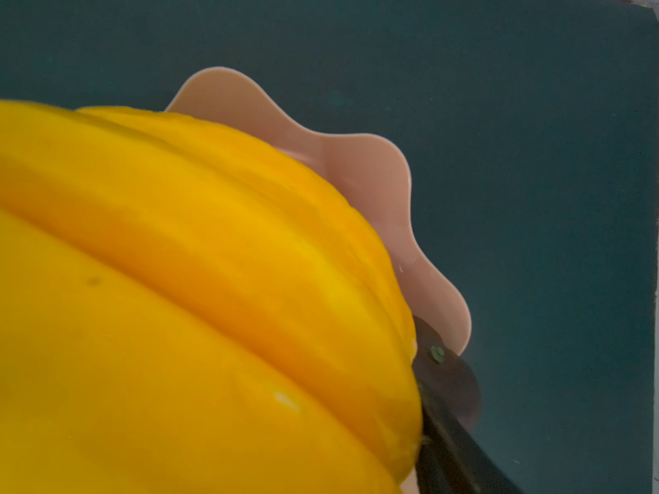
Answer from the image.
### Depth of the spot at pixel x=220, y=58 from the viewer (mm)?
approximately 204mm

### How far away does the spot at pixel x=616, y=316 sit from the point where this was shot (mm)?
approximately 274mm

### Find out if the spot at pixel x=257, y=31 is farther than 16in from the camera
no

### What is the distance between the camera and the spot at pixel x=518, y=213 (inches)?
approximately 10.0in

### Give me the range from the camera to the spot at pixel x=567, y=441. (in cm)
approximately 25.9cm

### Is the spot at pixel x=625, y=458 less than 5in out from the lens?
no

